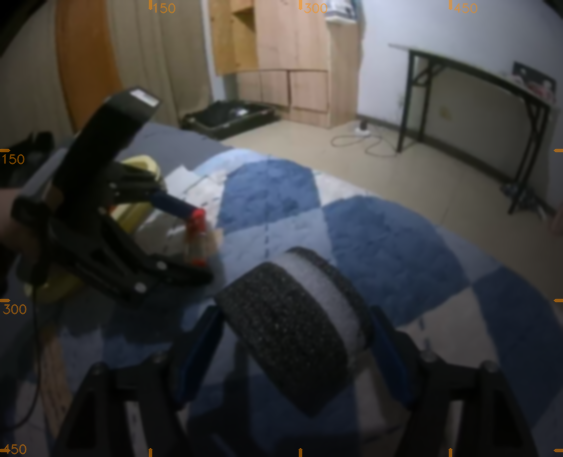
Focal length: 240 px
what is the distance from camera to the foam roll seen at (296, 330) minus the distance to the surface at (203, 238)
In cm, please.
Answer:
-11.8 cm.
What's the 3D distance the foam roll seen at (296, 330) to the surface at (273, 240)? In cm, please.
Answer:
11.5 cm.
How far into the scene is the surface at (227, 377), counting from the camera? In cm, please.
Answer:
12.5 cm.
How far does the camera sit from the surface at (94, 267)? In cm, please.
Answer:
11.2 cm.
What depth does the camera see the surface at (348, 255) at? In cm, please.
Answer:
17.5 cm.
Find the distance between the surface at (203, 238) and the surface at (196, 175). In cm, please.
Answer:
13.6 cm.
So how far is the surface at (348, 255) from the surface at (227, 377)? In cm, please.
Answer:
12.4 cm.
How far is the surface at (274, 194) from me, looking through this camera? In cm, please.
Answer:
24.7 cm.
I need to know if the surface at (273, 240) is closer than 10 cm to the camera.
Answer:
No.
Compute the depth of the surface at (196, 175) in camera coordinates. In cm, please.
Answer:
30.6 cm.
